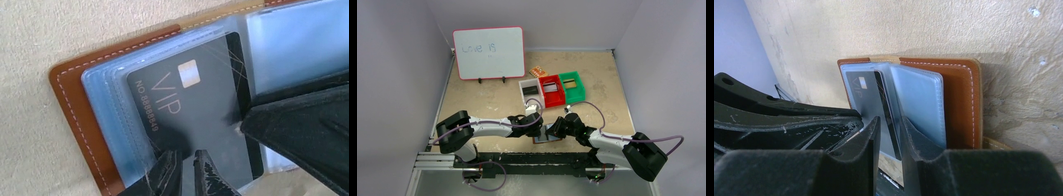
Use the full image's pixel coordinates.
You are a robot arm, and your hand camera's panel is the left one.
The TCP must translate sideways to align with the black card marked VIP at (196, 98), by 4 mm to the right.
